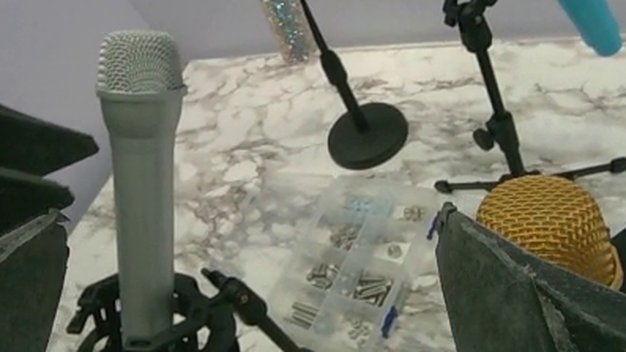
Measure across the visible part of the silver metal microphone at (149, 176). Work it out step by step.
Physical size ≈ 17.4 cm
Opposite edges: (134, 30), (165, 328)
Size in the image = √((165 − 134)² + (328 − 30)²) = 300 px
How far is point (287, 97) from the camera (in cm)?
97.4
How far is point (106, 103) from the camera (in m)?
0.331
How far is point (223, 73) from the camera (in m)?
1.105
